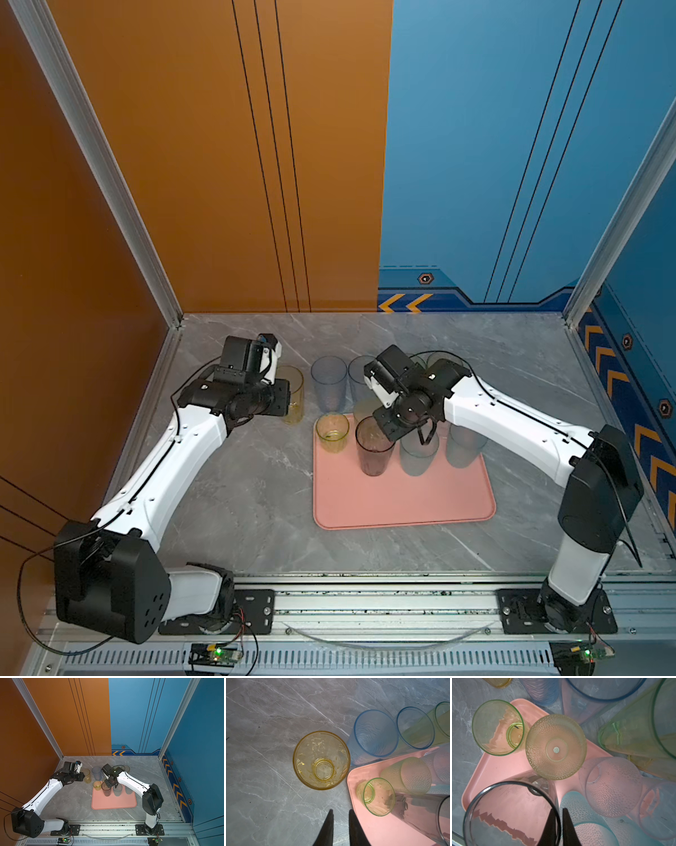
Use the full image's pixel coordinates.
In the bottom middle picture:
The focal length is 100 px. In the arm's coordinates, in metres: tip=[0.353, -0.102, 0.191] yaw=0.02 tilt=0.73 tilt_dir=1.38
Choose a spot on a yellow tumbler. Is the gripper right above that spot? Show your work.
Yellow tumbler: at (321, 760)
Spot straight below the gripper: (330, 796)
Gap right in the image ≈ -0.029 m
Gap up in the image ≈ 0.094 m
Image right, in the arm's axes = (cos(yaw), sin(yaw)) = (cos(0.02), sin(0.02)) = (1.000, 0.020)
Image up, in the arm's axes = (-sin(yaw), cos(yaw)) = (-0.020, 1.000)
Move = gap right × image right + gap up × image up = -0.029 × (1.000, 0.020) + 0.094 × (-0.020, 1.000) = (-0.031, 0.093) m
New position = tip + move = (0.353, -0.102) + (-0.031, 0.093) = (0.322, -0.009) m
Distance to move = √((-0.031)² + 0.093²) = 0.098 m
Lined up (within 0.02 m)? 0.098 ≥ 0.02, so no
